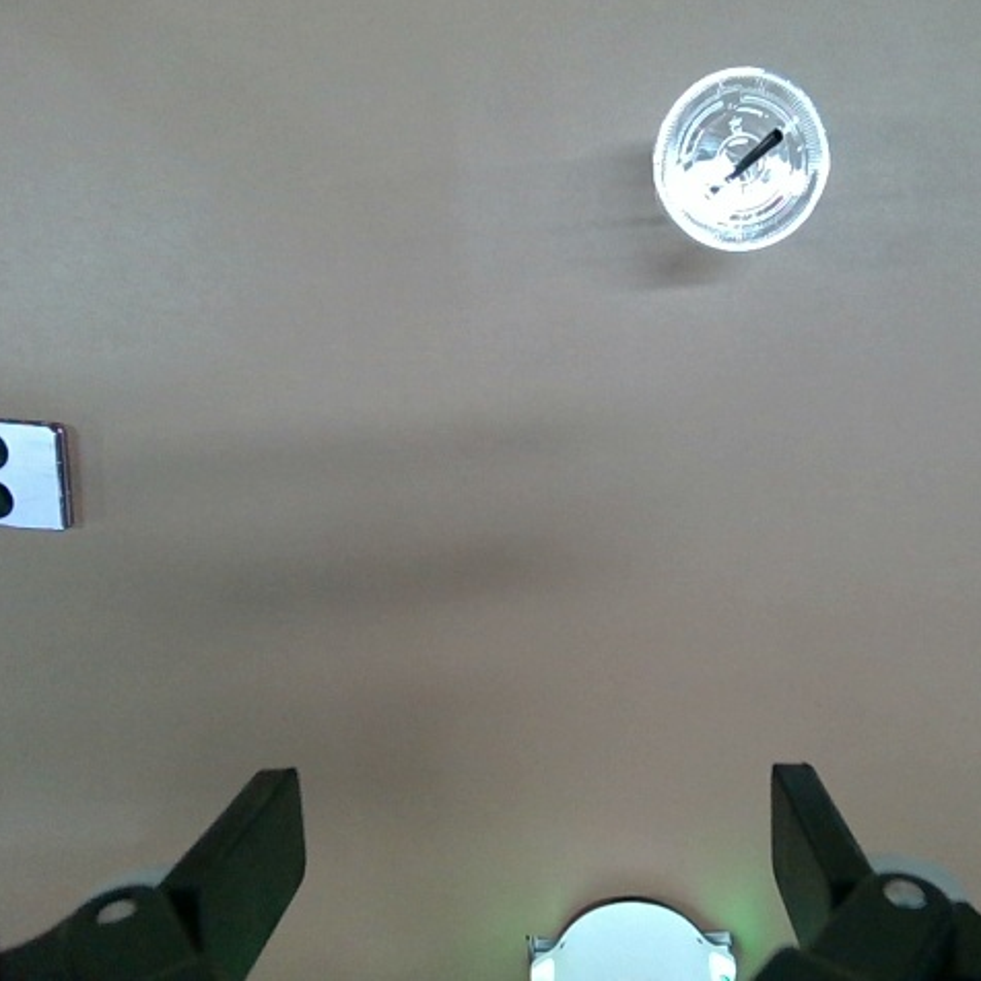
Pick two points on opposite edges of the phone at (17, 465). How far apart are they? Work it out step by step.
Actual size ≈ 8.7 cm
Edges: (17, 421), (17, 528)
Size in pixels = 528 - 421 = 107 px
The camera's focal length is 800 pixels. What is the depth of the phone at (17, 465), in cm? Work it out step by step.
Depth = focal length * actual size / size in pixels = 800 * 8.7 / 107 = 65.0 cm
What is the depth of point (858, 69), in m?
0.555
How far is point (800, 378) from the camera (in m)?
0.606
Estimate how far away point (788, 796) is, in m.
0.139
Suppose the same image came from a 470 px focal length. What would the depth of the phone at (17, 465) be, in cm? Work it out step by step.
Depth = focal length * actual size / size in pixels = 470 * 8.7 / 107 = 38.2 cm
